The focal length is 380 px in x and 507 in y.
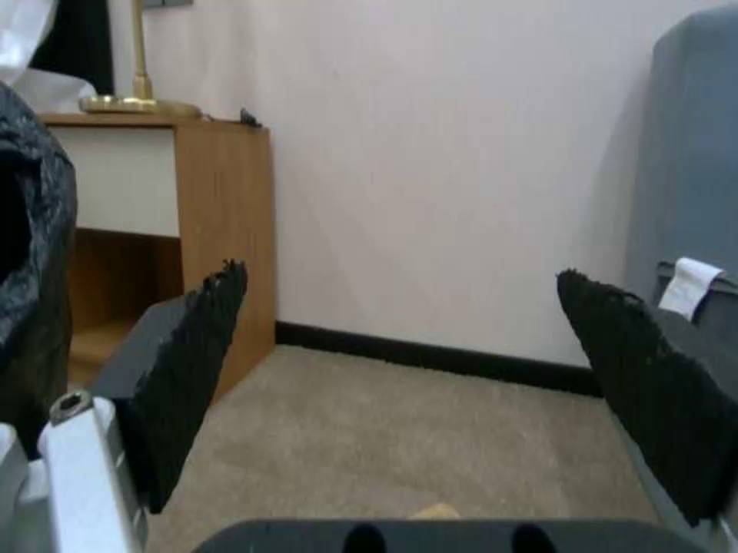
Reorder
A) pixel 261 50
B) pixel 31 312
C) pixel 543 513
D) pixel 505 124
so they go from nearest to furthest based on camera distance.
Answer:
pixel 31 312 → pixel 543 513 → pixel 505 124 → pixel 261 50

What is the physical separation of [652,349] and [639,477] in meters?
0.715

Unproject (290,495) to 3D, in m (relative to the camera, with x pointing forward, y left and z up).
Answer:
(0.581, 0.122, -0.255)

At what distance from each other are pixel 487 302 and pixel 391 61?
1.556 ft

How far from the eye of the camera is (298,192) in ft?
3.179

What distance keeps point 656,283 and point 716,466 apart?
59.3cm

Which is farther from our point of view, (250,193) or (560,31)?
(250,193)

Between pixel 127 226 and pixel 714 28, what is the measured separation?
101.8 centimetres

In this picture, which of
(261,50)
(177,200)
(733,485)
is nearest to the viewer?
(733,485)

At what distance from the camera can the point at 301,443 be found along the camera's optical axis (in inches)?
27.12

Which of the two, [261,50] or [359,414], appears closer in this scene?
[359,414]

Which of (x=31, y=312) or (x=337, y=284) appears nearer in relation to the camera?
(x=31, y=312)

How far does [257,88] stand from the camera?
0.952m

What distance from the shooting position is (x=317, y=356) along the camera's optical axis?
980 mm

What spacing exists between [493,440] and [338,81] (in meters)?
0.684

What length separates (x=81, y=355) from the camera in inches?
32.20

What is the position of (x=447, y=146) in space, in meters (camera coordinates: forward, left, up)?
(0.845, -0.178, 0.223)

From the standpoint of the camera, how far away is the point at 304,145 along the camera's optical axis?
0.942m

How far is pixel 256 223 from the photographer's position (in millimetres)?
908

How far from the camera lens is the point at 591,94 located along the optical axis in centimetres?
74.4

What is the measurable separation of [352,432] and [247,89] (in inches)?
27.34

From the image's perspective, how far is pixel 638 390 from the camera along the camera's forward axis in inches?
3.50

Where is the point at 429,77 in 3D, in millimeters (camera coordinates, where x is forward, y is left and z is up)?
(830, -134, 334)
